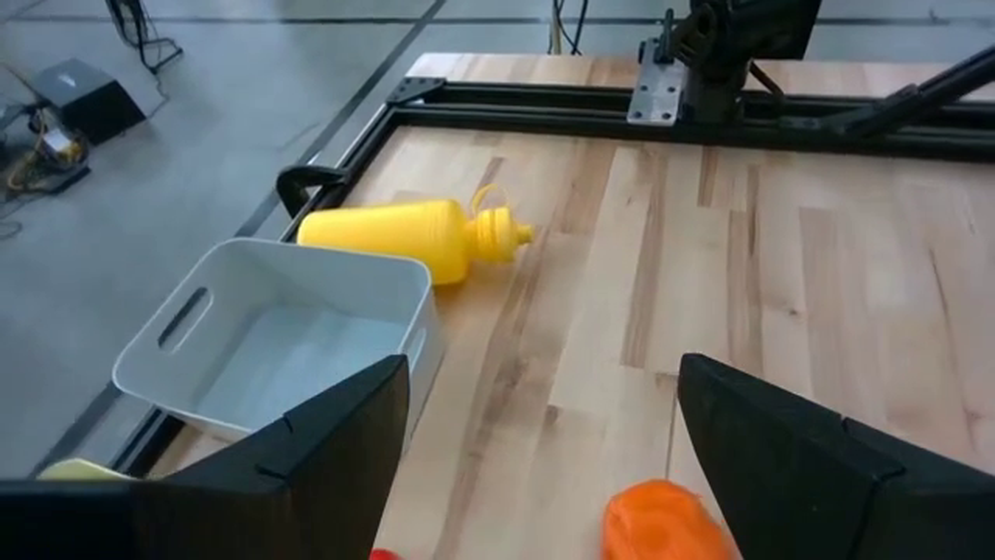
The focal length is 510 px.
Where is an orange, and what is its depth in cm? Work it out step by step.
Pixel: (669, 526)
Endpoints: (600, 519), (714, 519)
Size in the image = 714 − 600 = 114 px
True size ≈ 5.6 cm
Distance from the camera = focal length × true size / size in the image = 510 × 5.6 / 114 = 25.1 cm
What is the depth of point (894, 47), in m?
2.103
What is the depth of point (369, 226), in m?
0.408
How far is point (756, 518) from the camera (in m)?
0.081
